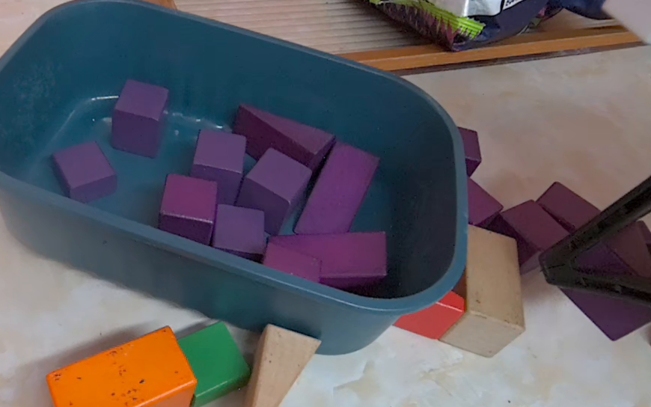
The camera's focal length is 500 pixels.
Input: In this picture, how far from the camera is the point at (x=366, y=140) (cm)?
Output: roughly 33.6 cm
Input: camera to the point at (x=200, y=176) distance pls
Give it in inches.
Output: roughly 11.1 in
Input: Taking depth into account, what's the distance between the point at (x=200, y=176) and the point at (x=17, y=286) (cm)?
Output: roughly 11.6 cm
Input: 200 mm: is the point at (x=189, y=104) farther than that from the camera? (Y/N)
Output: Y
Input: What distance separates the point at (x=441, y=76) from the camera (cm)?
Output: roughly 48.0 cm
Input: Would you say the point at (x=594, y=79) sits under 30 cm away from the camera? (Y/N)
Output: N
